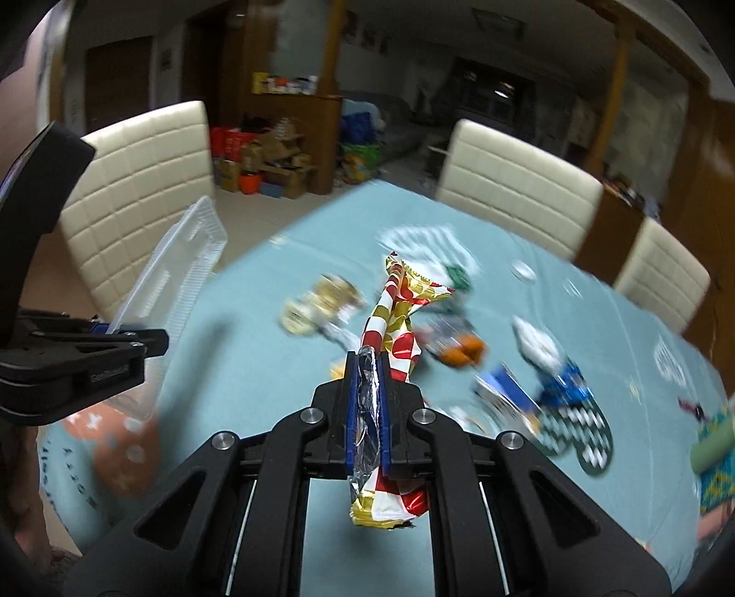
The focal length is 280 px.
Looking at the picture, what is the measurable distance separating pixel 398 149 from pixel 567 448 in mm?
3854

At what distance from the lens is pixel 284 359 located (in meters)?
0.259

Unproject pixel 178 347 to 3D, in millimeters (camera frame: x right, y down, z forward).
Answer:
(-194, 54, 241)

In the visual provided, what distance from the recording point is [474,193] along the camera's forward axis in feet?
2.096

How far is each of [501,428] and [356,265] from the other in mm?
270

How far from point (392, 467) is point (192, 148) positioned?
0.702 meters

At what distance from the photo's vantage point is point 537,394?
0.263 metres

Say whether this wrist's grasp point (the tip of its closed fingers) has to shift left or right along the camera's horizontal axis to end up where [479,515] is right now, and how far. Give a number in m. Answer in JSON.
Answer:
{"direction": "right", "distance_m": 0.022}

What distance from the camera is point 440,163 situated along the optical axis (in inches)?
119.94

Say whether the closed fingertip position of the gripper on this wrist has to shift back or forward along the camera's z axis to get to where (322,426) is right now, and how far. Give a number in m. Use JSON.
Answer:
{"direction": "back", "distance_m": 0.054}

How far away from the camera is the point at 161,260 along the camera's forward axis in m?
0.160

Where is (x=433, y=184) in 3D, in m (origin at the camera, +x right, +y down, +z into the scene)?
(0.761, -1.274, 3.034)

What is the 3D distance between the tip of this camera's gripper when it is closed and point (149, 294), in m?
0.153

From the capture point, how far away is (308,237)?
419 millimetres

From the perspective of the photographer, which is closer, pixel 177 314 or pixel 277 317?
pixel 177 314

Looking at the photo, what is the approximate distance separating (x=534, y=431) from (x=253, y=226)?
198.0 centimetres

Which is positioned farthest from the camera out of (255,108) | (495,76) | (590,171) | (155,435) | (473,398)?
(495,76)

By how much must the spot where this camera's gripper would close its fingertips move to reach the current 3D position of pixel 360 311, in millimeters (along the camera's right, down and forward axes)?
(-9, -18, 192)

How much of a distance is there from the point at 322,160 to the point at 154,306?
2293mm

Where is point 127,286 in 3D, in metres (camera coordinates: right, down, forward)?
(-0.565, -0.019, 0.492)

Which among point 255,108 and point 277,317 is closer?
point 277,317

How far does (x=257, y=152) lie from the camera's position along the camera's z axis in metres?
1.991

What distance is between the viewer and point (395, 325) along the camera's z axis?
0.160 metres

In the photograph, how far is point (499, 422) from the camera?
23.6 cm

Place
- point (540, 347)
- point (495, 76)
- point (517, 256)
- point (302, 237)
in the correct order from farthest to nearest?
point (495, 76)
point (517, 256)
point (302, 237)
point (540, 347)

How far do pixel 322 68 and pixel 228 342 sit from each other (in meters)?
2.344

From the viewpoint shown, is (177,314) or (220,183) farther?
(220,183)
